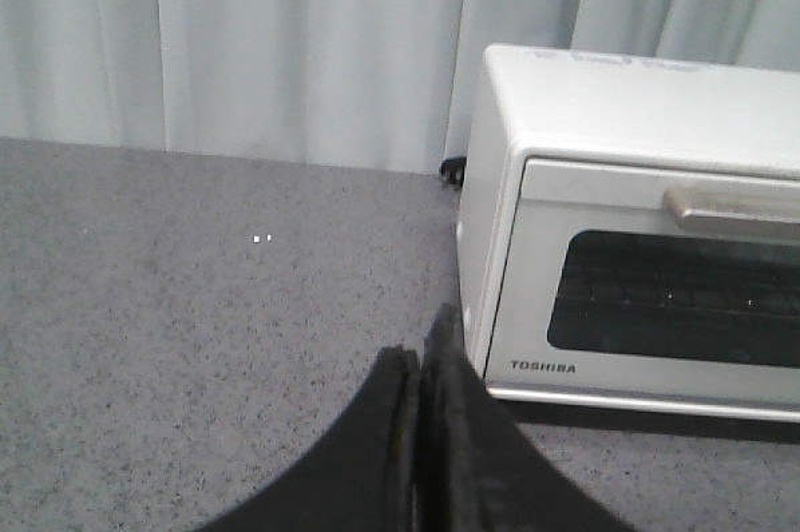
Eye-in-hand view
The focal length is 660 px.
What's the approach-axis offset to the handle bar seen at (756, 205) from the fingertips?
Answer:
215 millimeters.
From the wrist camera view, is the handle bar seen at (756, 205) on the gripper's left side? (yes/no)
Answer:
No.
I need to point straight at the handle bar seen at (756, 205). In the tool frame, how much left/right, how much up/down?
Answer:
Right: 165 millimeters, then down: 22 millimeters.
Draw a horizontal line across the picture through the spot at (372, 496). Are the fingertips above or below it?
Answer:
Above.
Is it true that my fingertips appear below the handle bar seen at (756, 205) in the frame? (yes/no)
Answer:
Yes.
